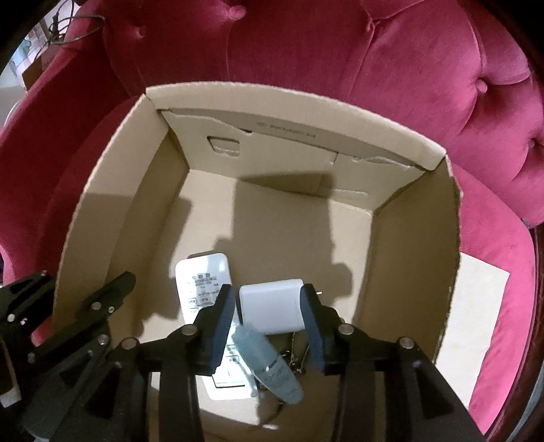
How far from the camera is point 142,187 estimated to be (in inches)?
5.62

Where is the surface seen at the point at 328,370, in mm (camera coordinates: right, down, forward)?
(22, 50, 64)

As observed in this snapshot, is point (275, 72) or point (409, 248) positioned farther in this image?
point (275, 72)

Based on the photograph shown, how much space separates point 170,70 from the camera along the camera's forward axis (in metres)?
0.248

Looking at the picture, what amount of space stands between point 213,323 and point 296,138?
0.122 meters

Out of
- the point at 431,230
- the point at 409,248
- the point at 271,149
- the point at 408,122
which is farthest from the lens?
the point at 408,122

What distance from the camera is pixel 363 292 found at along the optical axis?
178 mm

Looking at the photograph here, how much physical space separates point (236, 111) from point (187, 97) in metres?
0.037

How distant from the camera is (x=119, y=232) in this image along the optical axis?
0.123 metres

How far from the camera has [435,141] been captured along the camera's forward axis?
0.734 ft

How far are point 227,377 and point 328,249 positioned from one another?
0.149 metres

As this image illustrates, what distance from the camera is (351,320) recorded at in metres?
0.172

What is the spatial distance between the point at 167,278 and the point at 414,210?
0.726 ft

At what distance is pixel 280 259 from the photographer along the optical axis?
0.618ft

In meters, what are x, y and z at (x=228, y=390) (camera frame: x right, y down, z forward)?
(-0.035, 0.137, 0.146)

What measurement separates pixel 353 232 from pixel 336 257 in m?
0.030

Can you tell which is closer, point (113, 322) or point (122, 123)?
point (122, 123)

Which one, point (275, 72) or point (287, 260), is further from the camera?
point (275, 72)

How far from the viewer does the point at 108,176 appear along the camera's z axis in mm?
103

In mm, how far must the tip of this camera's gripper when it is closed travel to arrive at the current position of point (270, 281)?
55

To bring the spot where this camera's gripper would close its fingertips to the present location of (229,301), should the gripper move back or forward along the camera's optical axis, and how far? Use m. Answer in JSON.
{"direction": "back", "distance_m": 0.020}

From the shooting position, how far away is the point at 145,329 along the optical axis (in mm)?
172

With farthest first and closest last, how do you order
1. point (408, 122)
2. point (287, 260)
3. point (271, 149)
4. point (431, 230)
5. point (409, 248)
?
point (408, 122) → point (287, 260) → point (271, 149) → point (409, 248) → point (431, 230)

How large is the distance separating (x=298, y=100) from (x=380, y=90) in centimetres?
20.3

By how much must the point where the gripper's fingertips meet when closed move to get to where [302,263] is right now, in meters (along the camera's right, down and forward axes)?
(0.030, -0.011, 0.058)

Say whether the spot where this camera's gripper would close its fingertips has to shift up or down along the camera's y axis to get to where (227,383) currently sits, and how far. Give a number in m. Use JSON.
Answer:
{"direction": "down", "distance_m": 0.091}

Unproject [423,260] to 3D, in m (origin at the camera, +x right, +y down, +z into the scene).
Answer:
(0.094, 0.015, 0.101)
